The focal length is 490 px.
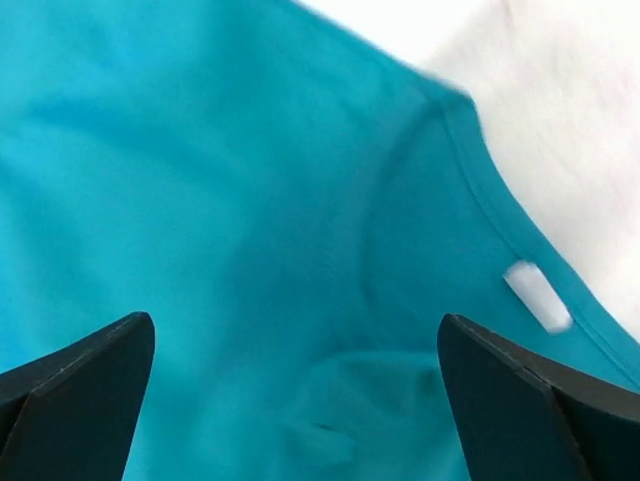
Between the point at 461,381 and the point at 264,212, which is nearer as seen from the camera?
the point at 461,381

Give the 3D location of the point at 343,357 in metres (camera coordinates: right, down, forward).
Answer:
(0.010, 0.048, 0.199)

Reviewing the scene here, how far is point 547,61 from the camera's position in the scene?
20.0 cm

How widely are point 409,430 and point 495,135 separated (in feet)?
0.407

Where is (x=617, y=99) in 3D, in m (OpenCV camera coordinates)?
(0.118, -0.056, 0.200)

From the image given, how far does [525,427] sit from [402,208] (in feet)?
0.386

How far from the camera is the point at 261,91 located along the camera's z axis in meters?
0.199

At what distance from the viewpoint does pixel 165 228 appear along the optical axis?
20.0 centimetres

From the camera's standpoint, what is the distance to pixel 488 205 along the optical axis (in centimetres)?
19.9

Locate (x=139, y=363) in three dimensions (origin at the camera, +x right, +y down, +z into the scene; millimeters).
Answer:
(-51, 35, 134)

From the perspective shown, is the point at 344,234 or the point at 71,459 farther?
the point at 344,234

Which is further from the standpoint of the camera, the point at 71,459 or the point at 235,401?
the point at 235,401

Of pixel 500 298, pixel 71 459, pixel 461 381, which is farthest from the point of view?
pixel 500 298

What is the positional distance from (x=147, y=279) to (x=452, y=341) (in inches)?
5.00

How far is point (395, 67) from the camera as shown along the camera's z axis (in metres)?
0.200

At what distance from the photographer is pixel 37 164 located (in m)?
0.201

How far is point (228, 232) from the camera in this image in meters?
0.199

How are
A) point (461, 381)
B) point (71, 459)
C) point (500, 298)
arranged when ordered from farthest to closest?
1. point (500, 298)
2. point (461, 381)
3. point (71, 459)

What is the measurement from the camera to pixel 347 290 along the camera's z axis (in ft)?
0.651

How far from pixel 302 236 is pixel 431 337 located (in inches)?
2.61

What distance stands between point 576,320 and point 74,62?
0.757ft

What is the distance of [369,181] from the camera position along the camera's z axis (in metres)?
0.199

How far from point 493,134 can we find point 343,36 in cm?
7.2
